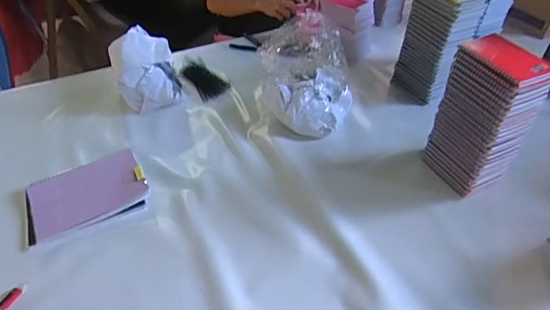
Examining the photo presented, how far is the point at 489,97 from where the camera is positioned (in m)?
0.674

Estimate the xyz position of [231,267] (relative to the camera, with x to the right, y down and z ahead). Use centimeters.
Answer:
(-7.8, 19.9, 69.9)

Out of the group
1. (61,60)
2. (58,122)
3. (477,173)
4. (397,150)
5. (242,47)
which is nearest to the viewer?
(477,173)

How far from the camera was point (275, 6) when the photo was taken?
121.6cm

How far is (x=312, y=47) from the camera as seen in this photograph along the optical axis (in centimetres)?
94.9

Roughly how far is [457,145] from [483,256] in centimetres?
20.9

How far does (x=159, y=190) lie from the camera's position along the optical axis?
0.804 m

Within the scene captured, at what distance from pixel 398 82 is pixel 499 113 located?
402 mm

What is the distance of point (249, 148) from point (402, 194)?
1.139 ft

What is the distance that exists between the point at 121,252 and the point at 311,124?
18.78 inches

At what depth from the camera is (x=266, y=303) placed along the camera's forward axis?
0.656 metres

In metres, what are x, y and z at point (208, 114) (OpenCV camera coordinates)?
(-0.168, -0.100, 0.991)

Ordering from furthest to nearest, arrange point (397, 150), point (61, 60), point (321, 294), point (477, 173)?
point (61, 60), point (397, 150), point (477, 173), point (321, 294)

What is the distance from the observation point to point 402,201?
0.808m

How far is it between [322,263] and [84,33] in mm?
2180

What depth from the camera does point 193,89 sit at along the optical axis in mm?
1053

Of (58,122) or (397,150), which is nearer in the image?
(397,150)

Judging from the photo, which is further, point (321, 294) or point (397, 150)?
point (397, 150)

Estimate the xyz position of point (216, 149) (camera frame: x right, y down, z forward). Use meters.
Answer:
(-0.135, -0.012, 0.913)

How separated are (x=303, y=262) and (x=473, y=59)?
454 millimetres

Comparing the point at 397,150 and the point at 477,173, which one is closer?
the point at 477,173

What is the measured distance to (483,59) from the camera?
663 millimetres

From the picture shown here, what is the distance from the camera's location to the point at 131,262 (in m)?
0.705
